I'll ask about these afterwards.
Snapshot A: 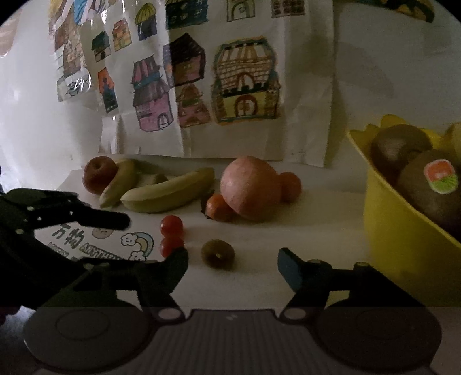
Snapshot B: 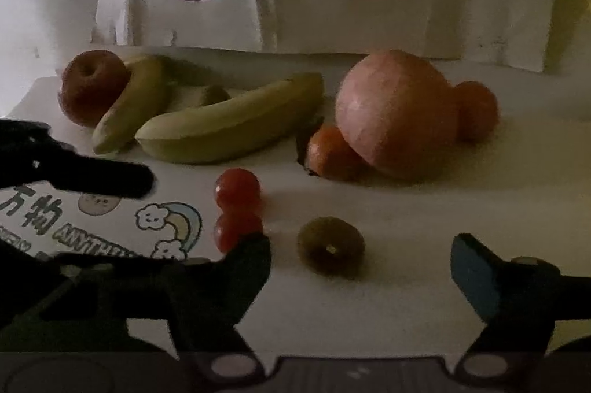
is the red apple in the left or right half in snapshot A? Left.
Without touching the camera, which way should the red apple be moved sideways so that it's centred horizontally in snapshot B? Right.
